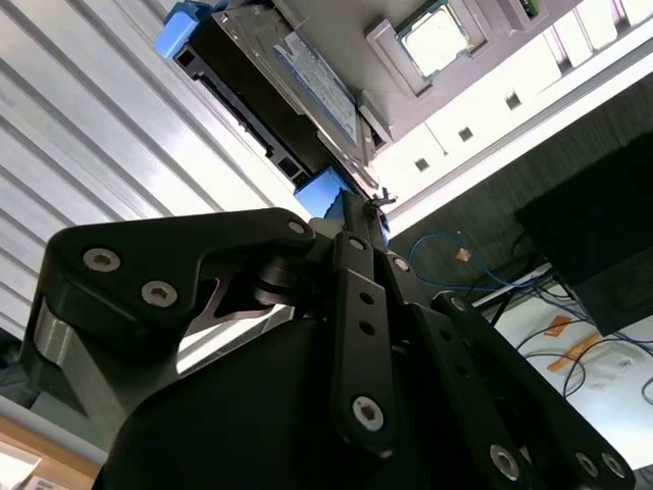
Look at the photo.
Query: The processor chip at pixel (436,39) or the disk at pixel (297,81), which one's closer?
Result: The disk
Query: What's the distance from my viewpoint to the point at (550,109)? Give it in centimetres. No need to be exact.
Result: 30 cm
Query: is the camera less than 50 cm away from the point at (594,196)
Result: No
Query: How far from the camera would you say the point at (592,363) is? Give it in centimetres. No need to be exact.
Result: 138 cm
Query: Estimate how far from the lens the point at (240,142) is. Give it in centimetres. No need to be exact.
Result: 32 cm
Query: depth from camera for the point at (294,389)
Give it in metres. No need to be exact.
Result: 0.07 m
